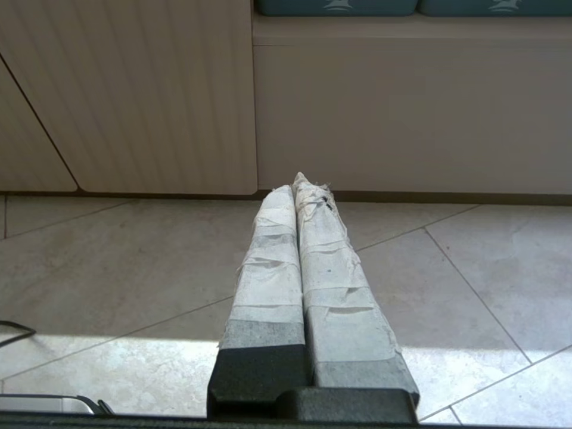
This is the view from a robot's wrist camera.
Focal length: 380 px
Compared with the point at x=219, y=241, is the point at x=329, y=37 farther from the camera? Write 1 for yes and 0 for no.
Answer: 0
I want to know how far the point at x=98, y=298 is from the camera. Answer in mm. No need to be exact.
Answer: around 758 mm
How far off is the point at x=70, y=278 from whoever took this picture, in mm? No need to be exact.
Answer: around 784 mm
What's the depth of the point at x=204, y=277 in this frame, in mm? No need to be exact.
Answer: around 792 mm
